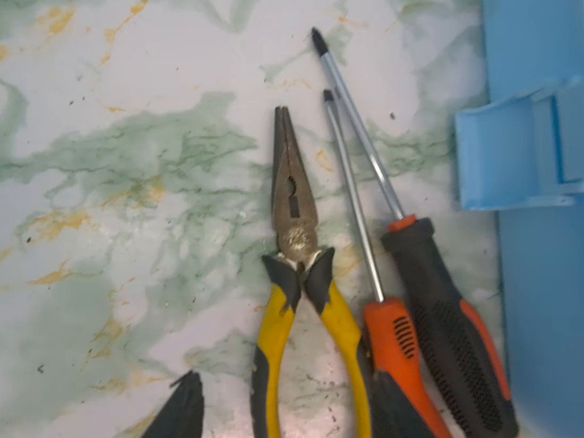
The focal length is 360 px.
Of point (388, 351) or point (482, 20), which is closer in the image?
point (388, 351)

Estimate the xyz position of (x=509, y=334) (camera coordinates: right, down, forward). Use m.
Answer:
(0.107, 0.053, 0.184)

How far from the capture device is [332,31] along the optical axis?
18.1cm

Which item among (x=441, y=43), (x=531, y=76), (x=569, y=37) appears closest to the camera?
(x=569, y=37)

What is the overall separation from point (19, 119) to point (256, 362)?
6.02 inches

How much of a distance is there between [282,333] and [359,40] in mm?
142

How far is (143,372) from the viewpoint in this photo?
168 mm

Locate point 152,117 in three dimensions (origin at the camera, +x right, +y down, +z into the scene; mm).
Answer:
(-68, -47, 170)

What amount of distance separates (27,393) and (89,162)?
0.325 ft

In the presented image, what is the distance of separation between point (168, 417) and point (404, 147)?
15.5 centimetres

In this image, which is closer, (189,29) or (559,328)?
(559,328)

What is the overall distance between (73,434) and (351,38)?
0.219 metres

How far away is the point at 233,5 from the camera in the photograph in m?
0.175

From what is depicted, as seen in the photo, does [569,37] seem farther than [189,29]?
No

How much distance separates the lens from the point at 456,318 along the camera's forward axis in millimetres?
158

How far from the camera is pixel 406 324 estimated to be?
0.165 metres

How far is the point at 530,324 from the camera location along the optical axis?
16.7 cm

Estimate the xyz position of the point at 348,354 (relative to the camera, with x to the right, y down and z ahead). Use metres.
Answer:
(0.025, 0.055, 0.165)

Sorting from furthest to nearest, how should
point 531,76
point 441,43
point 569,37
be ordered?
point 441,43 > point 531,76 > point 569,37

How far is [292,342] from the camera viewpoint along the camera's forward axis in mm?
177

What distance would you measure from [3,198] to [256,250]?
11.9 cm

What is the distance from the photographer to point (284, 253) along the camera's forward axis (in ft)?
0.542

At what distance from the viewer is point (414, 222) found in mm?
167
